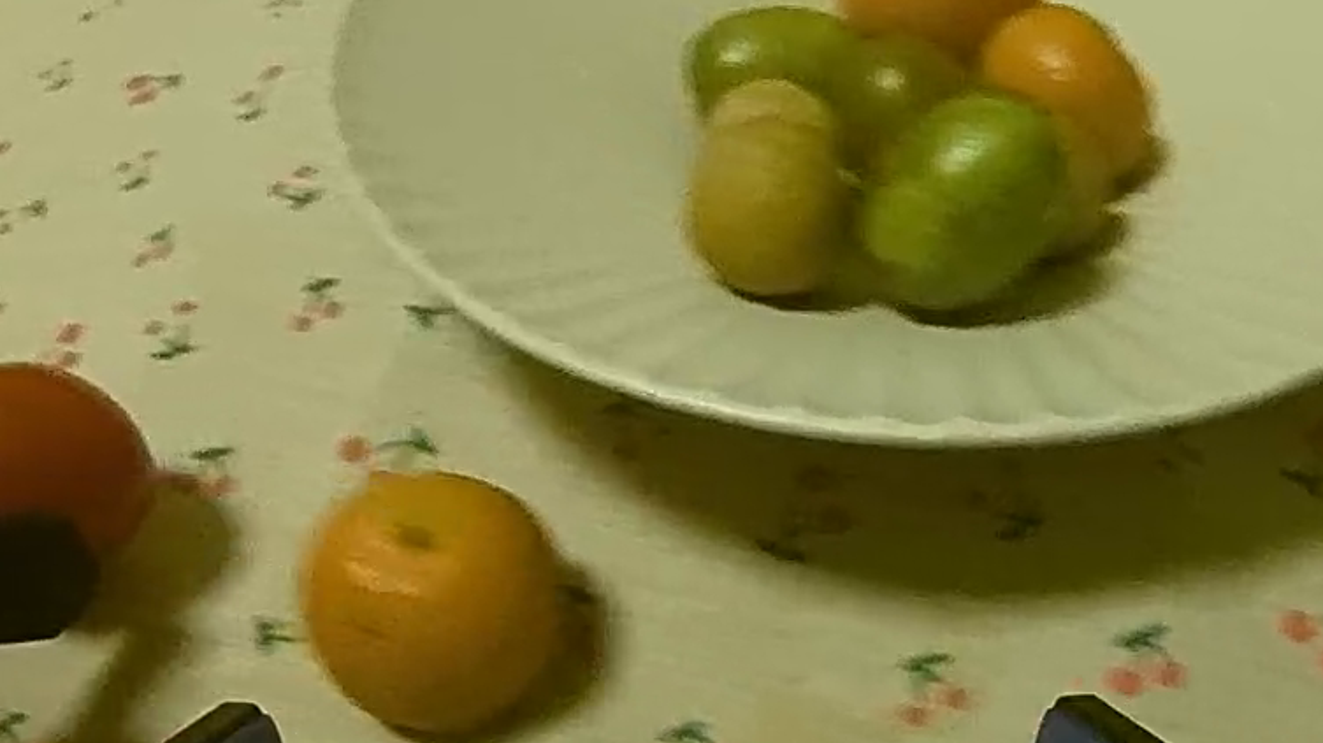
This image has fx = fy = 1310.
> After rotating the picture a whole turn, is the orange fruit located at (431,587) on the left or right of the green fruit located at (968,199)? Return JSON.
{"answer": "left"}
> To bring the green fruit located at (968,199) horizontally closer to the orange fruit located at (431,587), is moving it rightward in the image the wrong way? Return JSON.
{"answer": "yes"}
> Would someone who claims the red tomato located at (21,436) lies right of the image centre be mistaken? Return JSON.
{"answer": "yes"}
